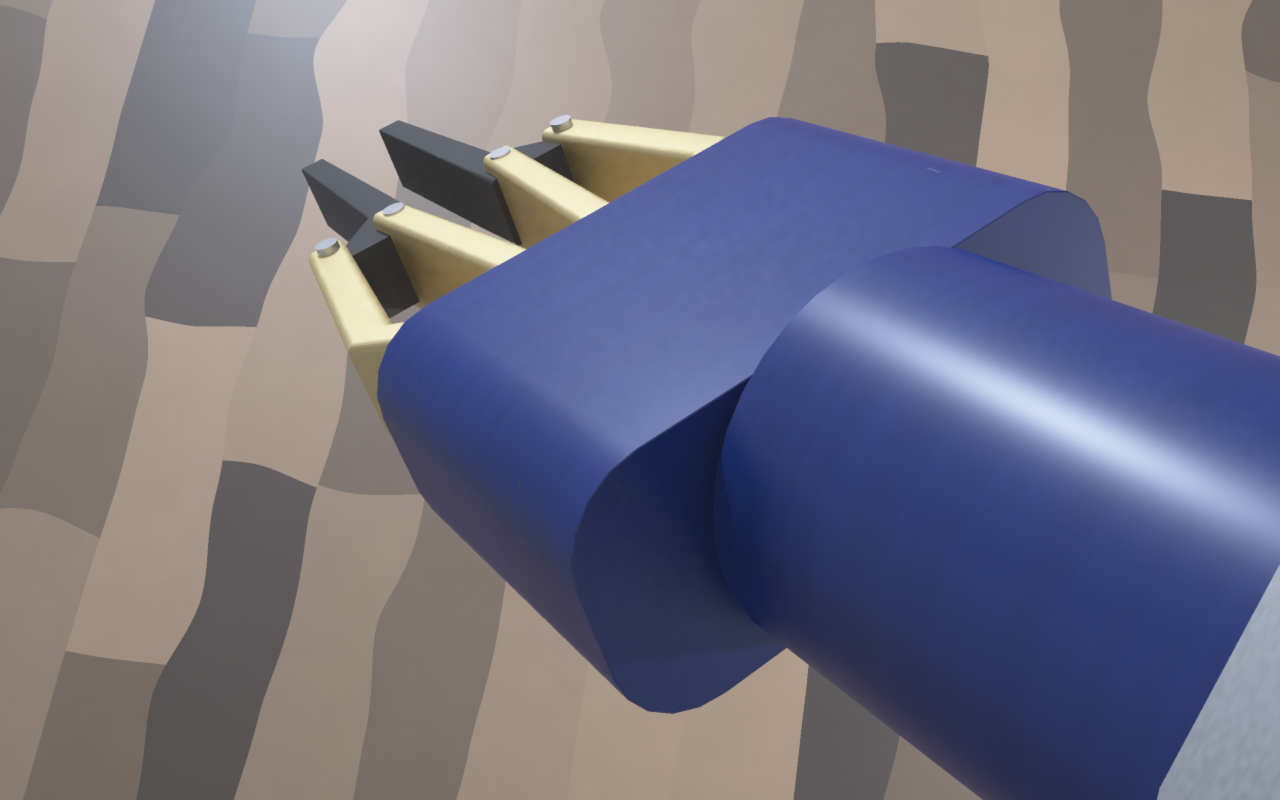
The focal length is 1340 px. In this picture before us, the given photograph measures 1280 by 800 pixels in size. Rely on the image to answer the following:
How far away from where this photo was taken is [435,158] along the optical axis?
0.959 feet

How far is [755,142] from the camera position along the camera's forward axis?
21.5 centimetres

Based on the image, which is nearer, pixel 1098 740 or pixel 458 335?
pixel 1098 740

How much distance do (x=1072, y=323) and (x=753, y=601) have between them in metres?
0.05

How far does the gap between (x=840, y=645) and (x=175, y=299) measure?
24.63 inches

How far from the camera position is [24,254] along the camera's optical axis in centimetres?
71.1

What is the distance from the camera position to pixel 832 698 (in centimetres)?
64.9

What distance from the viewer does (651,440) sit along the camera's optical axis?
0.15 m

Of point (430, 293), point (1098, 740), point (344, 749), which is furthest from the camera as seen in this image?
point (344, 749)

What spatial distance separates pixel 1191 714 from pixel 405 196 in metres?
0.65

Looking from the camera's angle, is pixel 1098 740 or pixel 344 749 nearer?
pixel 1098 740

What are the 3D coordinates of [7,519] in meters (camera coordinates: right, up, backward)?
(-0.316, -0.060, -0.670)

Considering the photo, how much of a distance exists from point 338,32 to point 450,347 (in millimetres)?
613

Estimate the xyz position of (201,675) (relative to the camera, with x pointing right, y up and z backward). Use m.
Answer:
(-0.212, -0.133, -0.649)

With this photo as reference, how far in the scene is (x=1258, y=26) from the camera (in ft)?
2.49

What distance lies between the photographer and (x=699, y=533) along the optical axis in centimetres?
16.3

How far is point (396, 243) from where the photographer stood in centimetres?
26.2

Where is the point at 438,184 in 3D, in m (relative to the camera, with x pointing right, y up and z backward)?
(-0.045, 0.048, -0.300)

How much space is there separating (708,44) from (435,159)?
0.49 meters

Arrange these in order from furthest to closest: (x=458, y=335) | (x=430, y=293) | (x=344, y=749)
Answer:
(x=344, y=749) → (x=430, y=293) → (x=458, y=335)

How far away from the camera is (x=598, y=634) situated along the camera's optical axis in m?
0.16

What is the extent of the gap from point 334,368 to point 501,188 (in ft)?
1.46

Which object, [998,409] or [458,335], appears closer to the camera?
[998,409]
